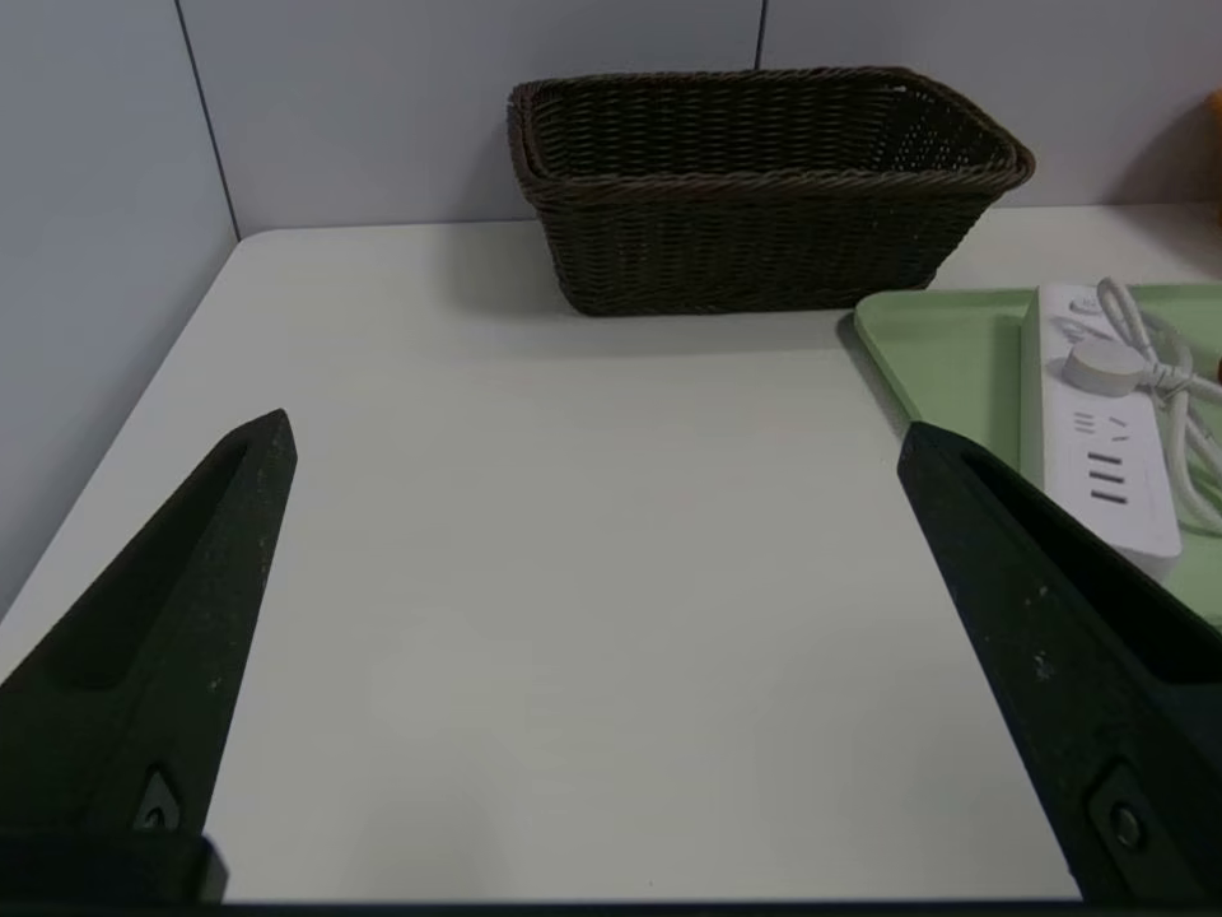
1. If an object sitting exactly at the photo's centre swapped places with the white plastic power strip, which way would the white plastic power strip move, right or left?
left
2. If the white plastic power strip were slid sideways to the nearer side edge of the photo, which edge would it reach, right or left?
right
